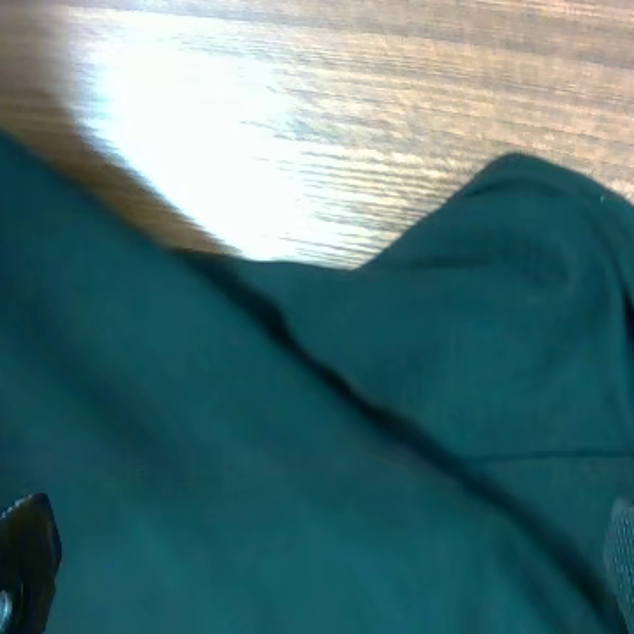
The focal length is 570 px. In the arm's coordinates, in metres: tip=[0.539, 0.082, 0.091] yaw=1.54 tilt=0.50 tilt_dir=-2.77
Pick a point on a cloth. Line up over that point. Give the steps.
Cloth: pixel (333, 449)
Going straight down, the gripper lands at: (406, 427)
Error right in the image ≈ -0.026 m
Error up in the image ≈ -0.009 m
Image right, in the arm's axes = (cos(yaw), sin(yaw)) = (cos(1.54), sin(1.54)) = (0.031, 1.000)
Image up, in the arm's axes = (-sin(yaw), cos(yaw)) = (-1.000, 0.031)
Move = error right × image right + error up × image up = -0.026 × (0.031, 1.000) + (-0.009) × (-1.000, 0.031) = (0.008, -0.026) m
Target = tip + move = (0.539, 0.082) + (0.008, -0.026) = (0.547, 0.056) m
Distance to move = √(0.008² + (-0.026)²) = 0.027 m
Already lined up (within 0.02 m)? 0.027 ≥ 0.02, so no
